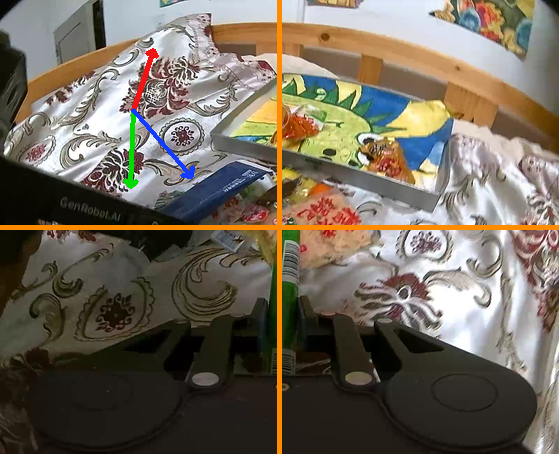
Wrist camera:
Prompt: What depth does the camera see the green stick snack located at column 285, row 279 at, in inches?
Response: Approximately 5.6in.

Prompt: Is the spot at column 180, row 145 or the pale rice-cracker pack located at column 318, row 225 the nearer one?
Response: The pale rice-cracker pack located at column 318, row 225.

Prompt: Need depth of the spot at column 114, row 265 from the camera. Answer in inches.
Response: Approximately 8.5in.

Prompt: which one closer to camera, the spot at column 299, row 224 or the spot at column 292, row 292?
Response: The spot at column 292, row 292.

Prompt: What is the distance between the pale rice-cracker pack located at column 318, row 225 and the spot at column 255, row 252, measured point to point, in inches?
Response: Approximately 2.6in.

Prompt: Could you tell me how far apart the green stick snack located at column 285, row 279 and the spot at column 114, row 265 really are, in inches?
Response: Approximately 7.1in.

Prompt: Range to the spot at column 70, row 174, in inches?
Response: Approximately 11.6in.

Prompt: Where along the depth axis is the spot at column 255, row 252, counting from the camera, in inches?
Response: Approximately 9.6in.

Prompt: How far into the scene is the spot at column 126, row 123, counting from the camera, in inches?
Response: Approximately 15.5in.

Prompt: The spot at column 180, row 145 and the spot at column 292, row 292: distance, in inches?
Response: Approximately 13.3in.

